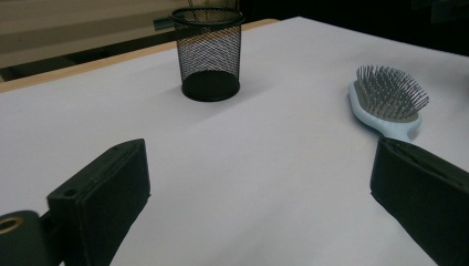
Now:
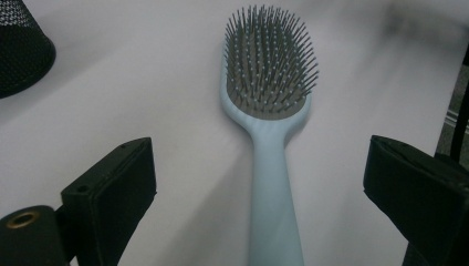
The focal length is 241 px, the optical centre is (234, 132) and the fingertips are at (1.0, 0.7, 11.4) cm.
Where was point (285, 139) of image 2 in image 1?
[408, 135]
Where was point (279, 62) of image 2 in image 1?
[396, 92]
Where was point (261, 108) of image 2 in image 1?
[388, 115]
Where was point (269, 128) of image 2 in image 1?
[395, 126]
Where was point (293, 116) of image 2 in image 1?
[411, 123]
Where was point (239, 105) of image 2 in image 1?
[371, 113]
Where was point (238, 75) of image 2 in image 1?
[368, 97]
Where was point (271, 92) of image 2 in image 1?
[393, 107]
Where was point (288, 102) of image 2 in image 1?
[406, 114]
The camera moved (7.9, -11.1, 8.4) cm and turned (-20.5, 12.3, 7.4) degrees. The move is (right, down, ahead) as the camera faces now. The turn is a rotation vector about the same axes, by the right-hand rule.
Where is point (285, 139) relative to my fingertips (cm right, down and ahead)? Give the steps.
In image 1: (408, 135)
Lens distortion: small
Corrected for the turn = (408, 135) rotated by (20.5, -12.3, -7.4) degrees = (342, 31)
Parallax in y = 31 - 139 = -108 px
Pixels from centre = 31 - 132 = -101 px
Depth = (focal length · move down - pixels from centre · move ahead) / parallax = (241 · (-11.1) - (-101) · 8.4) / (-108) = (-2675.1 - (-848.4)) / (-108) = -1826.7 / (-108) = 16.9 cm
Right of the camera = (x - centre x) · depth / focal length = (285 - 234) · 16.9 / 241 = 3.6 cm
Down from the camera = (y - centre y) · depth / focal length = (139 - 132) · 16.9 / 241 = 0.5 cm
Offset = (right, down, depth) - fingertips = (3.6, 0.5, 16.9) - (1.0, 0.7, 11.4) = (2.6, -0.2, 5.5) cm
If I closed now, would that point be between the fingertips? no
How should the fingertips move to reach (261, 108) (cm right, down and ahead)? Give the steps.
In image 1: (388, 115)
Lens distortion: small
Corrected for the turn = (388, 115) rotated by (20.5, -12.3, -7.4) degrees = (326, 12)
Parallax in y = 12 - 108 = -96 px
Pixels from centre = 12 - 132 = -120 px
Depth = (focal length · move down - pixels from centre · move ahead) / parallax = (241 · (-11.1) - (-120) · 8.4) / (-96) = (-2675.1 - (-1008)) / (-96) = -1667.1 / (-96) = 17.4 cm
Right of the camera = (x - centre x) · depth / focal length = (261 - 234) · 17.4 / 241 = 1.9 cm
Down from the camera = (y - centre y) · depth / focal length = (108 - 132) · 17.4 / 241 = -1.7 cm
Offset = (right, down, depth) - fingertips = (1.9, -1.7, 17.4) - (1.0, 0.7, 11.4) = (0.9, -2.4, 6.0) cm
If I closed now, would that point be between the fingertips? no
